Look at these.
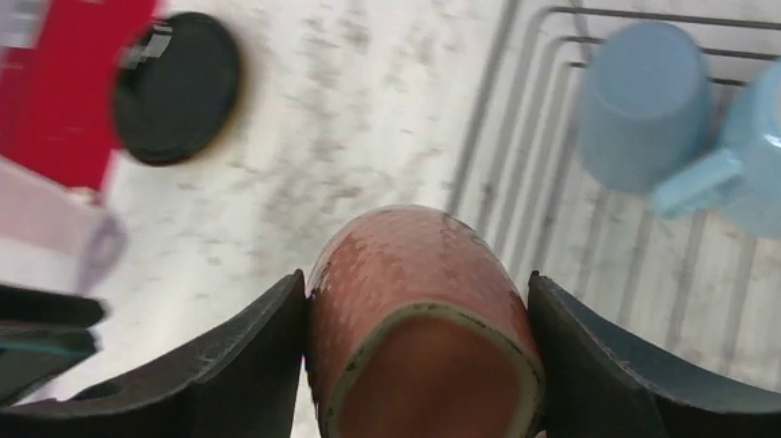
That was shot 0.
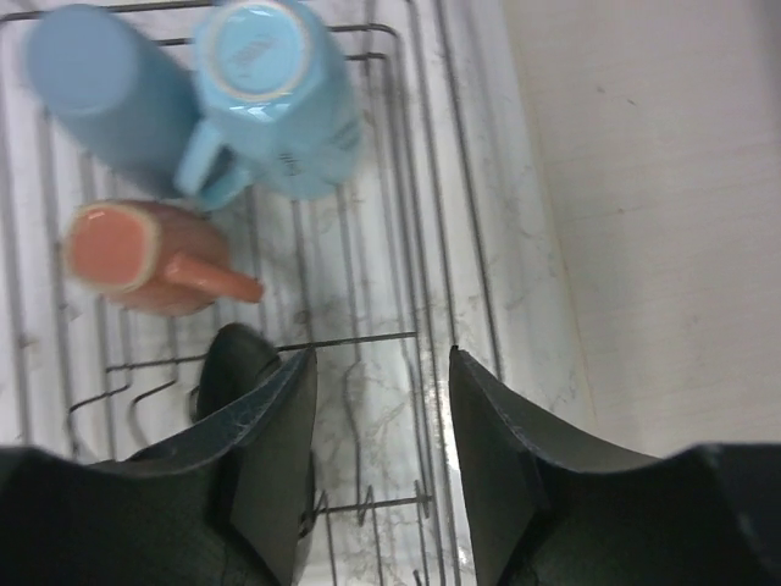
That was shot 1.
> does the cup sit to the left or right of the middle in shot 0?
right
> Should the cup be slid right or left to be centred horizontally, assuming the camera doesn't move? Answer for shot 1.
right
